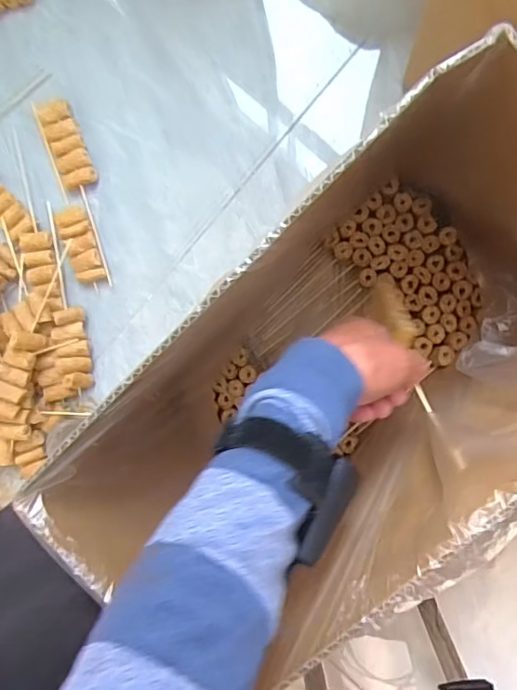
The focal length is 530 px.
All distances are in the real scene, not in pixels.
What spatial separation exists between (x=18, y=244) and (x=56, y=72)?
209 mm

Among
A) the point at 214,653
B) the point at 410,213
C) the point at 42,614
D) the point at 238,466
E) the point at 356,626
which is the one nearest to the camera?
the point at 214,653

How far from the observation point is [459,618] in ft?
2.072

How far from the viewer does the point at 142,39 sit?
622mm

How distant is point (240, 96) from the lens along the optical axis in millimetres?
616

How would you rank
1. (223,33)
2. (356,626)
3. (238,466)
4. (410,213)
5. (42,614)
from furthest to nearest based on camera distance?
(223,33) → (410,213) → (42,614) → (356,626) → (238,466)

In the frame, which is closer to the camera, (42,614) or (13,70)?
(42,614)

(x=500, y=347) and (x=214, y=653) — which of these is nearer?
(x=214, y=653)

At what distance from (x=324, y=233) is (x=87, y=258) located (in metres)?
0.286

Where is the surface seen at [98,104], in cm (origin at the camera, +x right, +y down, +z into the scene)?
(-19.1, -28.6, 63.0)

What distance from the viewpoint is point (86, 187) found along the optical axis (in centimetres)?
63.5

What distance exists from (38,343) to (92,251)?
126 millimetres

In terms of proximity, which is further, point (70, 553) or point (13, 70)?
point (13, 70)

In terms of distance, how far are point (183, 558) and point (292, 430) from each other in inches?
3.55

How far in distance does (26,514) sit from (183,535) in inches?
4.97

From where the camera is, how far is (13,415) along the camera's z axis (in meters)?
0.616

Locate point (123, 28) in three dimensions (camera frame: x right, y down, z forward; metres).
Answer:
(-0.159, -0.373, 0.623)

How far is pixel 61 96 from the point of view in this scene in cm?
63.3

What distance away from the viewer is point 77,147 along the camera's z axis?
2.075 ft

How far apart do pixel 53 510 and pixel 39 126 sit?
0.489 meters

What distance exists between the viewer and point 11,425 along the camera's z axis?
24.59 inches

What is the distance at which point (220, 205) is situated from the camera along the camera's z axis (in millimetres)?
625

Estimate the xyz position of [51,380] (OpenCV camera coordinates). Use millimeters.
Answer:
(-255, 44, 653)
